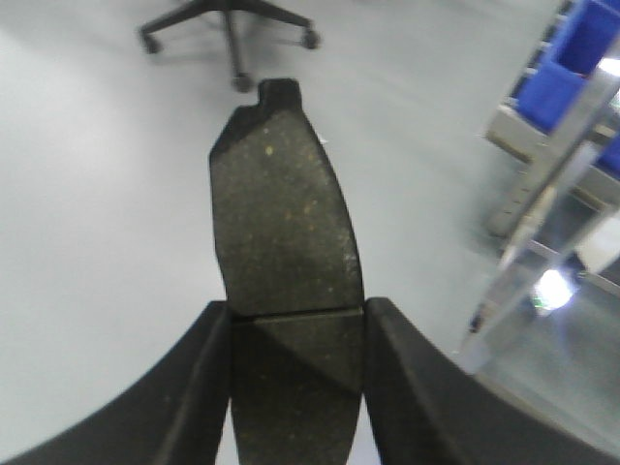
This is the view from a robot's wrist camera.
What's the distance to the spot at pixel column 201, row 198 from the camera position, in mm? Approx. 1286 mm
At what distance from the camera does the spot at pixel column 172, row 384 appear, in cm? Approx. 8.2 cm
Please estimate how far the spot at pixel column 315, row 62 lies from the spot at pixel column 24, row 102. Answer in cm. Approx. 93.1 cm
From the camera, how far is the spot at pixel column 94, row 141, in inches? Approx. 54.2 in
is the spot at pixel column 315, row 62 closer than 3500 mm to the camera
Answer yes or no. Yes
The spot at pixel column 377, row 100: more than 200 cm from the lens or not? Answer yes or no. No
